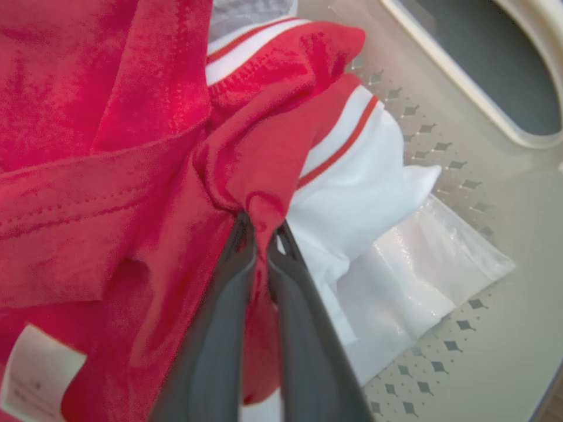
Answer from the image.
Question: Next: the white liner at <393, 264> or the basket at <534, 234>, which is closer to the camera?
Answer: basket

Question: Which is farther out, the spot at <452, 390> or the spot at <363, 300>?
Answer: spot at <363, 300>

Question: Tell me how far into the scene the spot at <543, 347> sits, measured from the camera. In centimeters, please. Round it. Leave out the unit.
Answer: 12

